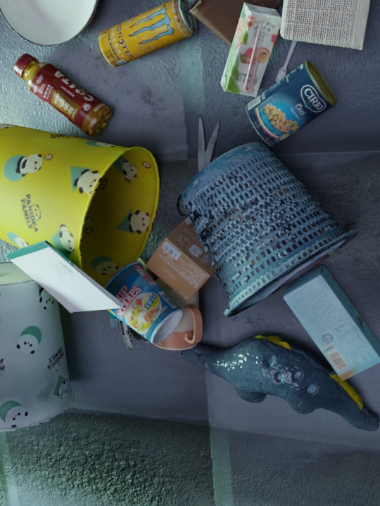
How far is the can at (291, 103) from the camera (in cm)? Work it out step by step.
Endpoints: (254, 129), (325, 80)
Actual size ≈ 12.5 cm
Apparent size = √((325 - 254)² + (129 - 80)²) = 86 px
Focal length ≈ 650 px
Depth = focal length · actual size / apparent size = 650 · 12.5 / 86 = 94.5 cm
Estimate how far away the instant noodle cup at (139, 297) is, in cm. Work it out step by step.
Endpoints: (114, 275), (167, 337)
Actual size ≈ 13.0 cm
Apparent size = √((167 - 114)² + (337 - 275)²) = 82 px
Depth = focal length · actual size / apparent size = 650 · 13.0 / 82 = 103.0 cm
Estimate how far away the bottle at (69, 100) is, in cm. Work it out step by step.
Endpoints: (17, 60), (106, 126)
Actual size ≈ 18.5 cm
Apparent size = √((106 - 17)² + (126 - 60)²) = 111 px
Depth = focal length · actual size / apparent size = 650 · 18.5 / 111 = 108.3 cm
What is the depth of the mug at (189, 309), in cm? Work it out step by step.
Endpoints: (163, 282), (163, 349)
Actual size ≈ 11.2 cm
Apparent size = 349 - 282 = 67 px
Depth = focal length · actual size / apparent size = 650 · 11.2 / 67 = 108.7 cm
